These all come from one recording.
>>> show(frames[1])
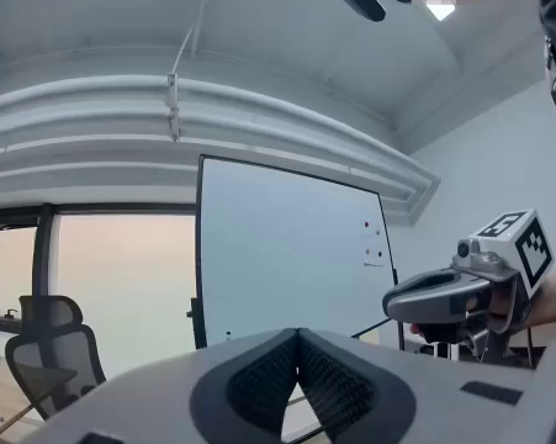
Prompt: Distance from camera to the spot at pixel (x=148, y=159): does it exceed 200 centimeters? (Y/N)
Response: N

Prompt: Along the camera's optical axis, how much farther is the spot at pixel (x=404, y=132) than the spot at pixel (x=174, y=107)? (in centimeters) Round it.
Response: 132

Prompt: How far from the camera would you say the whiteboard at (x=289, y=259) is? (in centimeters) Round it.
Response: 78

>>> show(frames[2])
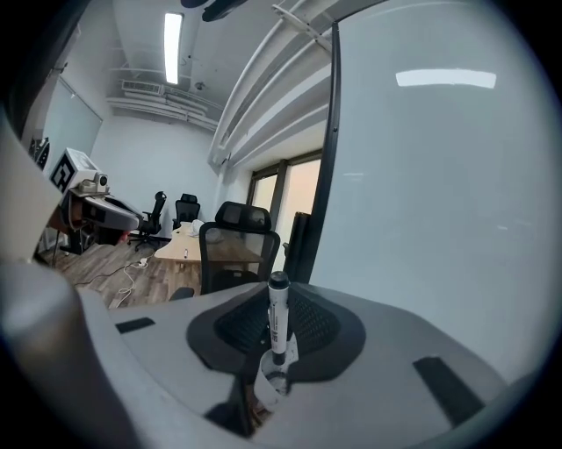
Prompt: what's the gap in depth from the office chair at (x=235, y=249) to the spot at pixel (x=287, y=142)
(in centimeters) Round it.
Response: 28

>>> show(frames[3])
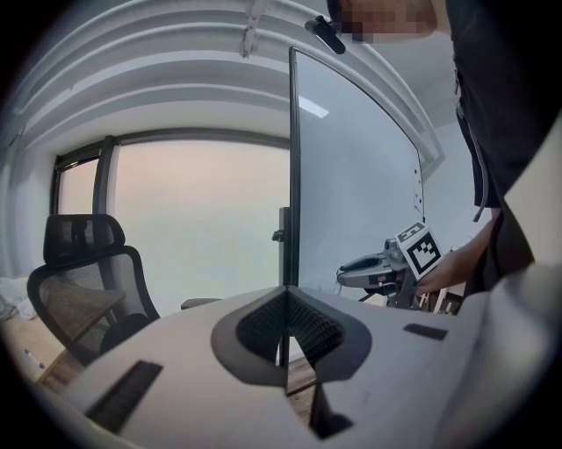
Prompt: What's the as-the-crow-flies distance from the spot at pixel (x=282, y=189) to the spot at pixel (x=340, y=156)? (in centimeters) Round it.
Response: 75

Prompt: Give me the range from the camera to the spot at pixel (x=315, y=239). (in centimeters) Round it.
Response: 30

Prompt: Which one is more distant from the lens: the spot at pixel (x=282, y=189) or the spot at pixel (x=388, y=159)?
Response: spot at pixel (x=282, y=189)

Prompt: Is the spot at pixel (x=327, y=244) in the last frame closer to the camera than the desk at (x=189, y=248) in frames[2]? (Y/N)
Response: Y

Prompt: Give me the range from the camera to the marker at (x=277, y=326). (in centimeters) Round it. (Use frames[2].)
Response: 11

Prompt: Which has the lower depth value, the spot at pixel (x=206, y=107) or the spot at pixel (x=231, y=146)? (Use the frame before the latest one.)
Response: spot at pixel (x=231, y=146)

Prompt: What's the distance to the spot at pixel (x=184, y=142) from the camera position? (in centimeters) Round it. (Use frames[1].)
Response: 105

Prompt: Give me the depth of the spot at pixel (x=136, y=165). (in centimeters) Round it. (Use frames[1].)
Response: 101

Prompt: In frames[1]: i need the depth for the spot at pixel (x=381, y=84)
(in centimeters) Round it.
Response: 173

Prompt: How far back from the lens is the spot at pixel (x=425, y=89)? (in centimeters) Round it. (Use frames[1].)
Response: 167

